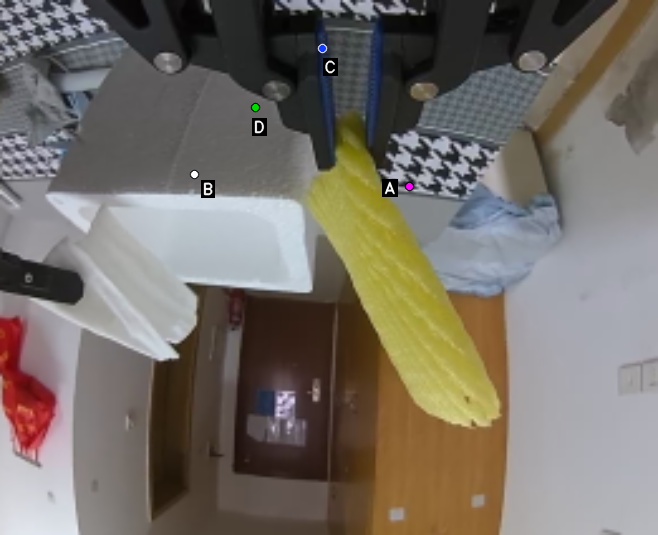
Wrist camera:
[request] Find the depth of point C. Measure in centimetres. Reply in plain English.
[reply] Somewhere near 7.0 centimetres.
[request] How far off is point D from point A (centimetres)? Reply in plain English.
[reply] Roughly 28.6 centimetres.
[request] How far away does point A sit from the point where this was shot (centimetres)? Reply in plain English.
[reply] 43.4 centimetres.
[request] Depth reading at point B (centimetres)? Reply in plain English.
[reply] Close to 17.3 centimetres.
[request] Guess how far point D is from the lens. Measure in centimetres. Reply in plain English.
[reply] It's roughly 18.9 centimetres from the lens.
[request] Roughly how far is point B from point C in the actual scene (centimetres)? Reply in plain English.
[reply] Approximately 12.4 centimetres.
